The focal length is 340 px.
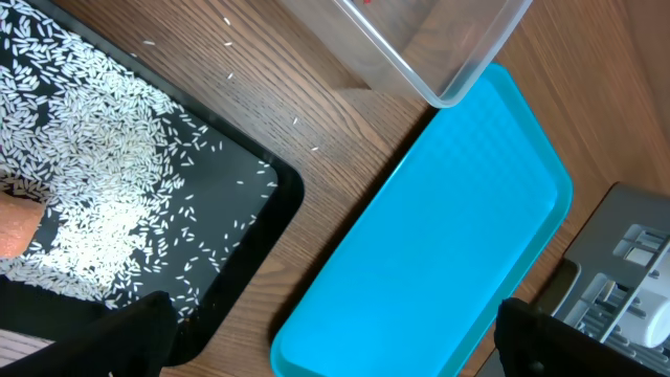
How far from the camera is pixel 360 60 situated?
0.914ft

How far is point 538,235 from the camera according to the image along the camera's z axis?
50.0cm

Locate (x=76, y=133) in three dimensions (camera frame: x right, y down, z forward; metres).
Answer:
(-0.178, -0.038, 0.232)

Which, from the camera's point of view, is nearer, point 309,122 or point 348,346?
point 309,122

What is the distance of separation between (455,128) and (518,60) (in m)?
0.121

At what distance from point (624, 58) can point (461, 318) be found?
44.8 cm

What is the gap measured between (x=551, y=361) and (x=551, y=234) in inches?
19.72

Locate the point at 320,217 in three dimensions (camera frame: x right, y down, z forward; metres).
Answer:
(-0.015, 0.028, 0.337)

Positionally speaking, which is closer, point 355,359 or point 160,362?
point 160,362

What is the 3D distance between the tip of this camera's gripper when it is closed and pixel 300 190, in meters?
0.193

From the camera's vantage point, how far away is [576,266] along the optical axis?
53.5 cm

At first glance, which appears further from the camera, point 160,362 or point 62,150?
point 62,150

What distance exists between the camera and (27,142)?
22.2 centimetres

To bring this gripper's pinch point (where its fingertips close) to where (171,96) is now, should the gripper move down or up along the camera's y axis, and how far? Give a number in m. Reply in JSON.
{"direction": "up", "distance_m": 0.102}

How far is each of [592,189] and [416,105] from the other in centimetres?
39.4

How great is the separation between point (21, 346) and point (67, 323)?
2.02 inches

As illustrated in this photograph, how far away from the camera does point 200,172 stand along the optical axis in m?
0.274

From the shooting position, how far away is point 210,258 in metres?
0.296

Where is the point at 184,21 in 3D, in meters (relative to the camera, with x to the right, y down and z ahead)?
(-0.110, -0.122, 0.244)

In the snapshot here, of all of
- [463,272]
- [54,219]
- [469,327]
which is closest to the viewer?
[54,219]

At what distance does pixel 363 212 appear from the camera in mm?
347

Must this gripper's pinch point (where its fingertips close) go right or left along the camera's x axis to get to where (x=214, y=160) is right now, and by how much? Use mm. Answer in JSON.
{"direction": "left", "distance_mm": 98}

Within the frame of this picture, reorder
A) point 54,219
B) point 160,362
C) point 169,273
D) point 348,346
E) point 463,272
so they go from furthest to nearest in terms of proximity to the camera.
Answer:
point 463,272, point 348,346, point 169,273, point 54,219, point 160,362

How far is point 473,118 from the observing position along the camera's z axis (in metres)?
0.387

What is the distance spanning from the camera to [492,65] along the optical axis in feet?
1.188

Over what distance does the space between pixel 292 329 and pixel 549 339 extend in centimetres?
31.8

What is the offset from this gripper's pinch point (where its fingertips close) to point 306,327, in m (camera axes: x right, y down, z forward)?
(-0.031, 0.114, 0.268)
